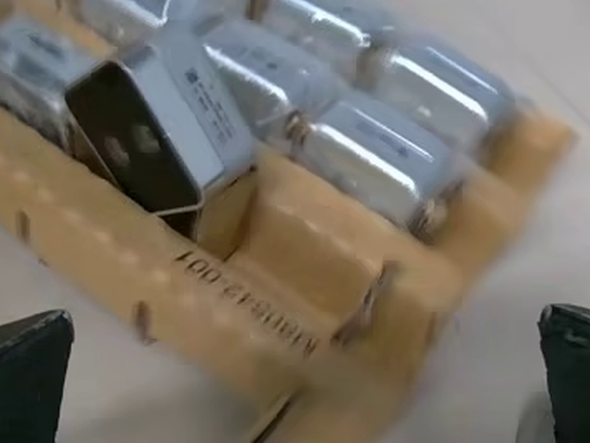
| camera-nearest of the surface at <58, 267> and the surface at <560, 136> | the surface at <58, 267> |
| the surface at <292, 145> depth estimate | 19.9 cm |
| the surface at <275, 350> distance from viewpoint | 15.7 cm |
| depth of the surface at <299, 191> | 19.1 cm |
